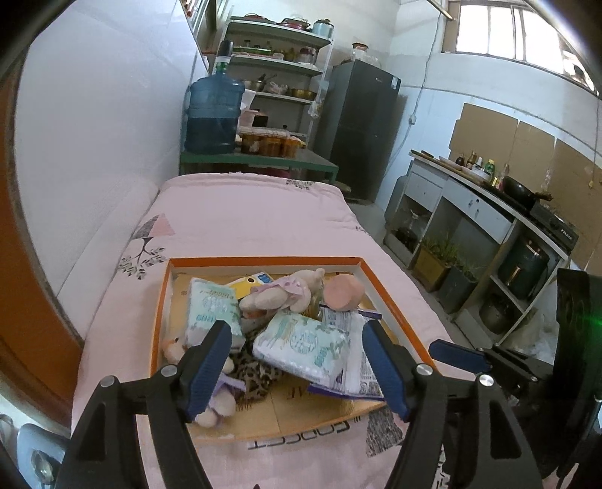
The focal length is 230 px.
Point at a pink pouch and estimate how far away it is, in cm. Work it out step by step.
Pixel: (344, 292)
Edges: (322, 292), (365, 292)
Size in the image = 365 − 322 = 43 px
Actual size ≈ 4.6 cm
Distance from the camera = focal length × actual size ÷ size in the image = 230 × 4.6 ÷ 43 = 24.6 cm
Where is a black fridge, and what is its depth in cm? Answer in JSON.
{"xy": [361, 128], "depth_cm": 189.7}
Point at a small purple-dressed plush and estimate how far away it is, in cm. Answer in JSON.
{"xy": [218, 399], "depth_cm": 15.5}
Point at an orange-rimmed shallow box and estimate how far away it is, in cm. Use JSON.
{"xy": [263, 261], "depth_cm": 32.2}
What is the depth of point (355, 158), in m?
2.095
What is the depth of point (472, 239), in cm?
122.2
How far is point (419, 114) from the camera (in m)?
1.691
